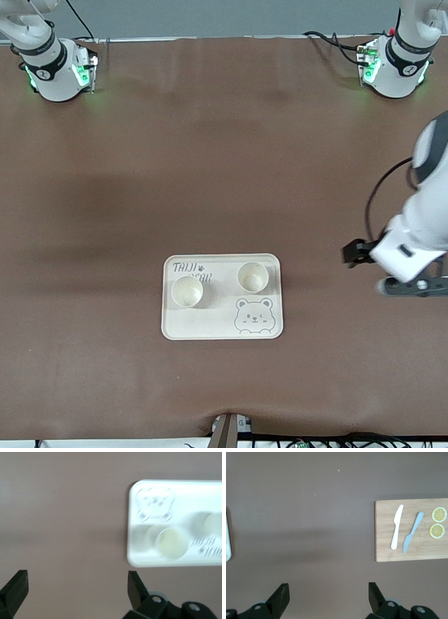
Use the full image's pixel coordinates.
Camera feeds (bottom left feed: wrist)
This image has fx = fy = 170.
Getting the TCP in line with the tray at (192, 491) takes 11.0 inches to the right and 3.9 inches up.
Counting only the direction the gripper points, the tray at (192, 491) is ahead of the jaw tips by 11.2 inches.
